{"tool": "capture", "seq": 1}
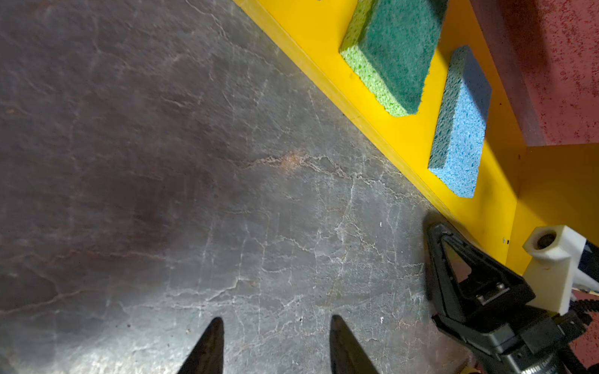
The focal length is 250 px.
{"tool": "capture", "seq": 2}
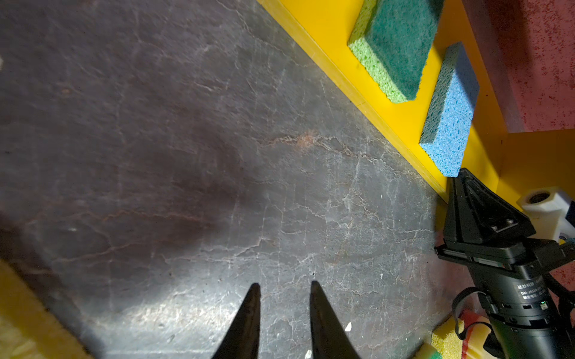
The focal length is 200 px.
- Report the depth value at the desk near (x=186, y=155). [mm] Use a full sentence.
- The distance from the camera to the desk near (x=186, y=155) is 108 mm.
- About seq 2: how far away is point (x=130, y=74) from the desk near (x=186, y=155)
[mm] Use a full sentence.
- Between the desk near (x=186, y=155) and point (x=130, y=74), the distance is 41 mm.
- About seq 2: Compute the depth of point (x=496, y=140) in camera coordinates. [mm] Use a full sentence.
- The estimated depth of point (x=496, y=140) from the camera is 353 mm.
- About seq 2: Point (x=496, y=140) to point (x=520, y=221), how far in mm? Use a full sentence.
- The segment joining point (x=496, y=140) and point (x=520, y=221) has a length of 205 mm.
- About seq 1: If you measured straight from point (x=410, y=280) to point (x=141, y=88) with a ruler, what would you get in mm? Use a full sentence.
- The estimated distance from point (x=141, y=88) to point (x=410, y=280) is 267 mm.
